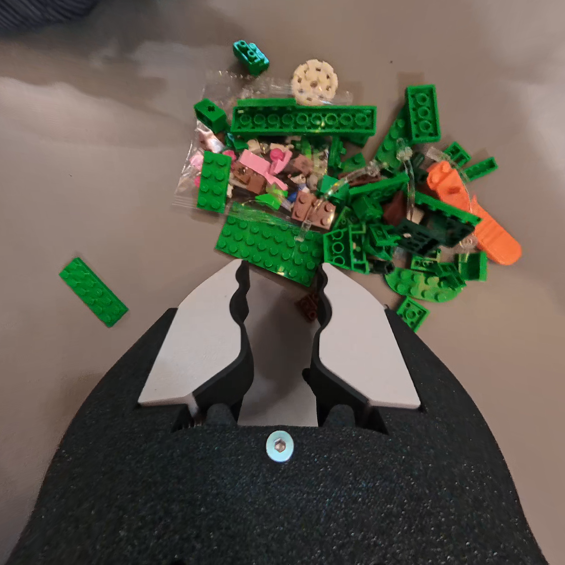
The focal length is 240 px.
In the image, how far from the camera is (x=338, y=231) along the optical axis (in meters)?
0.137

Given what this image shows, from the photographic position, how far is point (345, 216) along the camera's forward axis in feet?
0.453

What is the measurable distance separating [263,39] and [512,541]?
232 mm

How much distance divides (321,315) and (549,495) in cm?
18.7

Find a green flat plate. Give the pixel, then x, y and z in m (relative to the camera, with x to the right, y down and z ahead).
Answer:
(93, 292), at (-0.123, 0.006, 0.155)

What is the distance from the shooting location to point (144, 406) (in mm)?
60

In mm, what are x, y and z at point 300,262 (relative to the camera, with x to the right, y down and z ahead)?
(11, -12, 142)

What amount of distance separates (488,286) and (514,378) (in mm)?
58

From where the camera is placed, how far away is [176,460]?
0.047m

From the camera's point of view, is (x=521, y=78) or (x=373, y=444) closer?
(x=373, y=444)

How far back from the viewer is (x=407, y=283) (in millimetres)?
144

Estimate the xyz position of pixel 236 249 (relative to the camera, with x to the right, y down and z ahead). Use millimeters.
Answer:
(-29, -21, 147)

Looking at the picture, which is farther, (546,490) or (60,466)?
(546,490)

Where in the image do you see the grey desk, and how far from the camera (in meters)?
[91, 153], 0.157 meters

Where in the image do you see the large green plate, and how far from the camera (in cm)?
(269, 247), 14.6 cm

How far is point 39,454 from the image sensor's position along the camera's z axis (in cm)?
16.0

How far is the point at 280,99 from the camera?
12.8 cm

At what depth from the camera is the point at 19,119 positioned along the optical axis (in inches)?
6.26

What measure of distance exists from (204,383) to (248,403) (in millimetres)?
101
